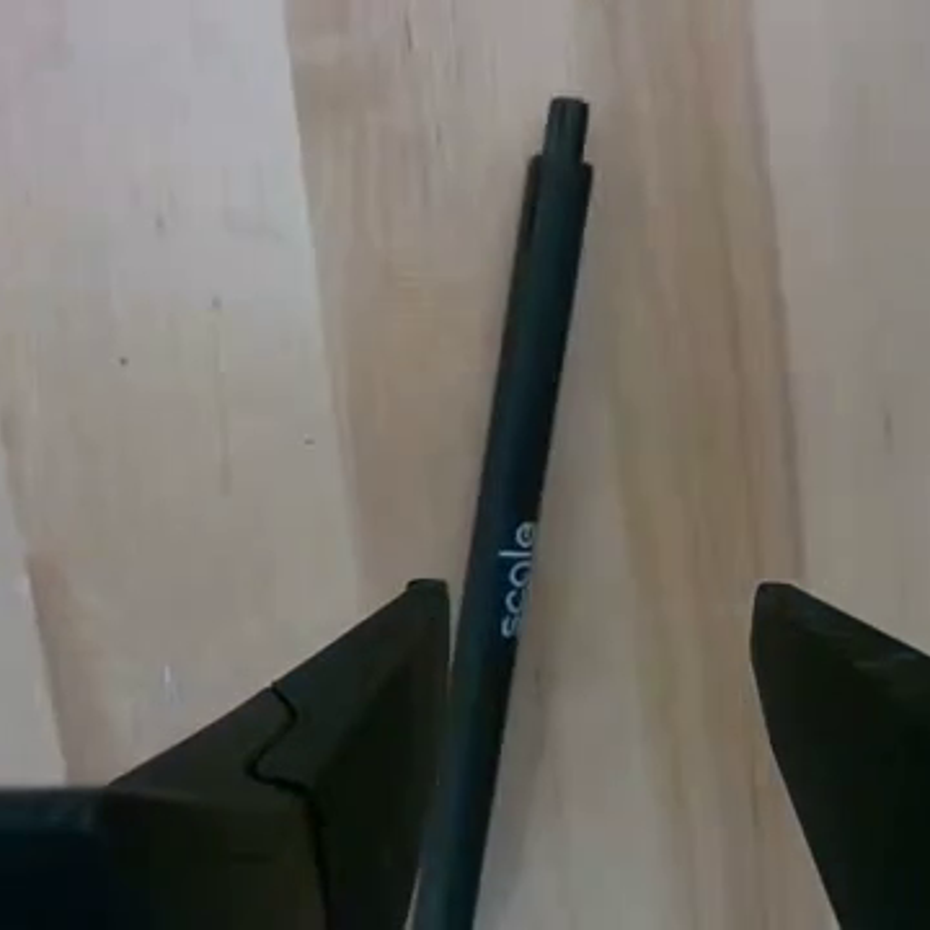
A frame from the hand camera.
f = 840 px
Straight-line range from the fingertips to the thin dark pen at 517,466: 35 millimeters.
